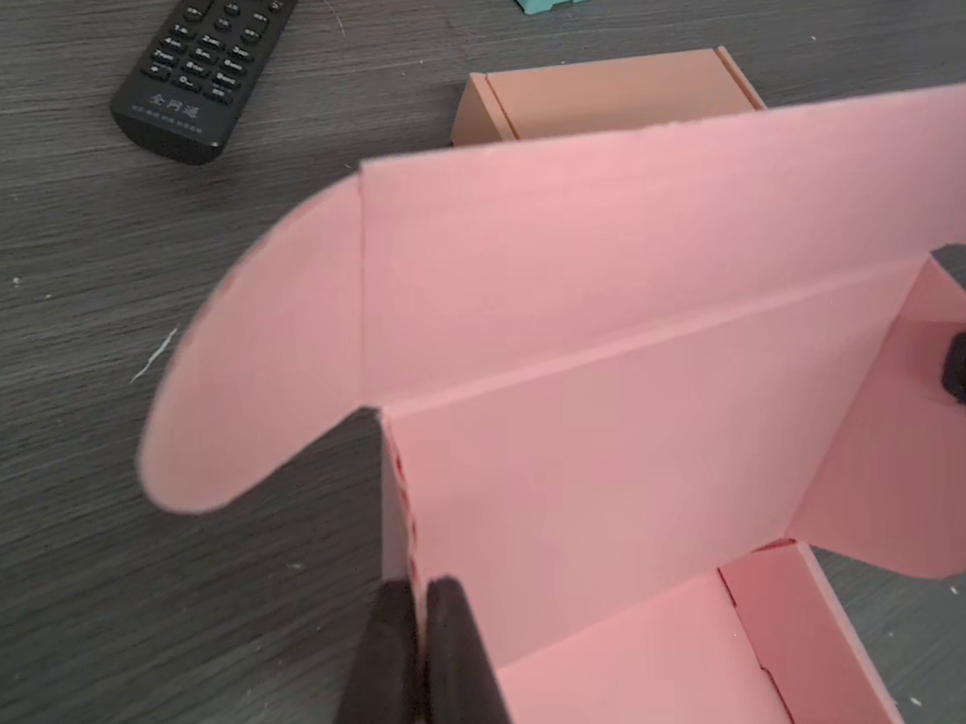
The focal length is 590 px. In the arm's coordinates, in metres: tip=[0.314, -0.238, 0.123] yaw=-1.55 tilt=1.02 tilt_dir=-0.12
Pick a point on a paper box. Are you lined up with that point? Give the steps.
Paper box: at (671, 87)
Where the gripper would land, going straight down: (331, 643)
Offset right in the image ~ 0.146 m
Offset up in the image ~ 0.218 m
Image right, in the arm's axes = (cos(yaw), sin(yaw)) = (cos(-1.55), sin(-1.55)) = (0.021, -1.000)
Image up, in the arm's axes = (-sin(yaw), cos(yaw)) = (1.000, 0.021)
Move = offset right * image right + offset up * image up = 0.146 * (0.021, -1.000) + 0.218 * (1.000, 0.021) = (0.221, -0.141) m
New position = tip + move = (0.314, -0.238) + (0.221, -0.141) = (0.535, -0.379) m
Length of the move = sqrt(0.221**2 + (-0.141)**2) = 0.262 m
Lined up (within 0.02 m)? 0.262 >= 0.02, so no
